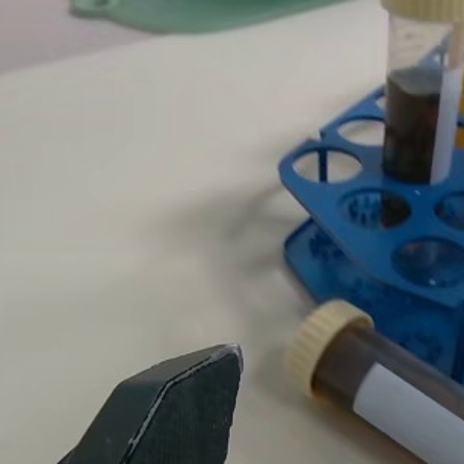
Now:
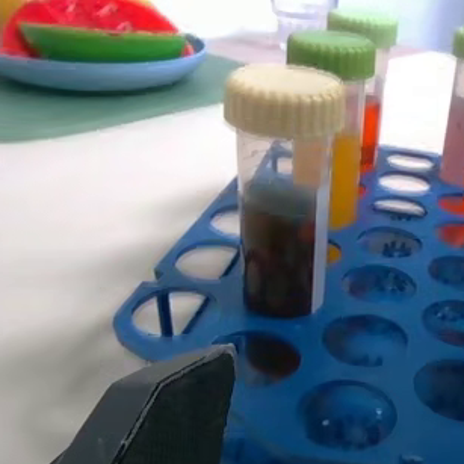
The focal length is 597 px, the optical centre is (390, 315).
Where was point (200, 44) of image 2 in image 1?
out of view
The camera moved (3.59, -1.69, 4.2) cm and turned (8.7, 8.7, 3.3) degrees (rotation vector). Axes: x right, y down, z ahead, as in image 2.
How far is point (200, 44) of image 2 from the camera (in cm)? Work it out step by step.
In image 1: out of view, so can't triangulate
Depth by eye ≈ 57.5 cm
